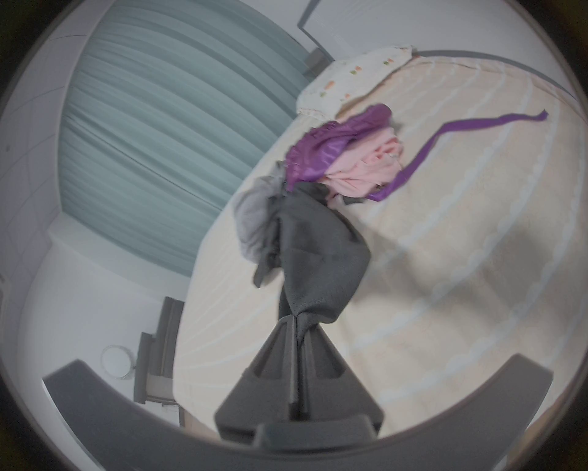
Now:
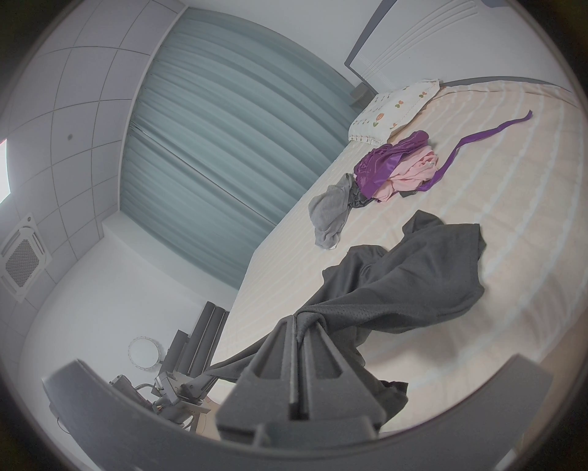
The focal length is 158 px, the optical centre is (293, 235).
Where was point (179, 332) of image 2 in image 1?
[143, 334]
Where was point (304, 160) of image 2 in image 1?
[249, 136]
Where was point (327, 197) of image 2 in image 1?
[252, 195]
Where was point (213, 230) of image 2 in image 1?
[158, 221]
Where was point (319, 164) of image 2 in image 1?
[267, 141]
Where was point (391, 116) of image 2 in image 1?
[343, 84]
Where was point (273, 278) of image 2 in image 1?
[211, 284]
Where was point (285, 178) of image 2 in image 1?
[229, 158]
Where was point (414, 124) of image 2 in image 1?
[373, 97]
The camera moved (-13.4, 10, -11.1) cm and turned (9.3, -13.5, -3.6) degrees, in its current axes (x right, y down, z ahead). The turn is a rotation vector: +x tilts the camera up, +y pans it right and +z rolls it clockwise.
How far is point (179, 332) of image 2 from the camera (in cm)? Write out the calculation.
Same point in image 1: (143, 334)
Lens distortion: too large to triangulate
Depth by eye ≈ 173.1 cm
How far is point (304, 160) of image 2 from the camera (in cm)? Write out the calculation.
Same point in image 1: (249, 136)
Lens distortion: too large to triangulate
Depth by eye ≈ 152.8 cm
